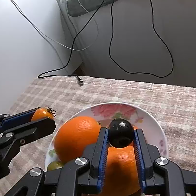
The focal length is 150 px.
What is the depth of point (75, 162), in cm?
7.6
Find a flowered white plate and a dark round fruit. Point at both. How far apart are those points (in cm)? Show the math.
Flowered white plate: at (157, 133), depth ≈ 18.8 cm
Dark round fruit: at (121, 132), depth ≈ 10.9 cm
Gap in the image plane ≈ 5.4 cm
Depth gap = 18.8 - 10.9 = 7.9 cm
Total distance = √(gap in the image plane² + depth gap²) = √(5.4² + 7.9²) = 9.6 cm
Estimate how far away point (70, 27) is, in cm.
59.8
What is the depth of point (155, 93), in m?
0.28
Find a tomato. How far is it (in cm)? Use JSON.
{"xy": [42, 114], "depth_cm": 13.6}
